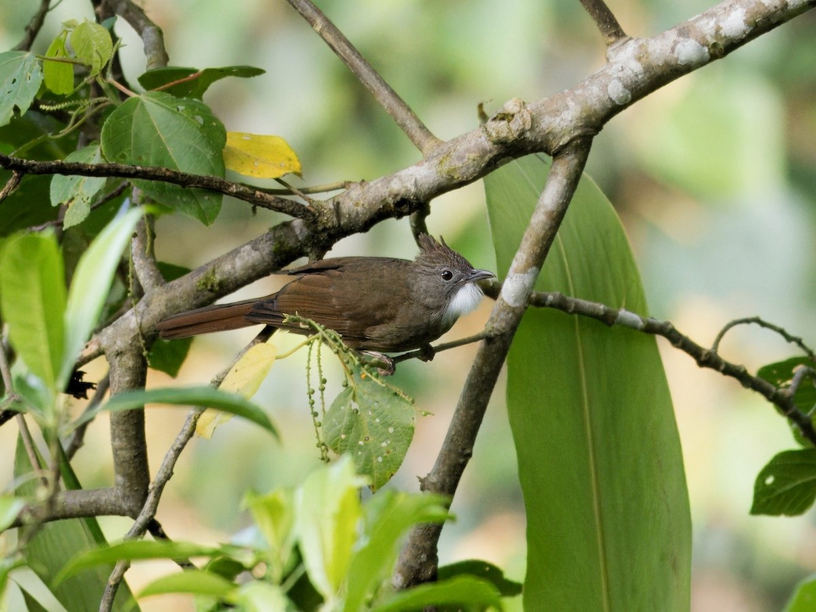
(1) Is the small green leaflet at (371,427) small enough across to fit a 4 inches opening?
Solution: Yes.
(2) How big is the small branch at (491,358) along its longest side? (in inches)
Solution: 11.3 inches.
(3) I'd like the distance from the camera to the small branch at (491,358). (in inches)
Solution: 28.0 inches.
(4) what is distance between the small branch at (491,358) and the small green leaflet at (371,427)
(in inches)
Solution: 3.4 inches.
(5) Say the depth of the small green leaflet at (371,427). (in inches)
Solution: 26.7 inches.
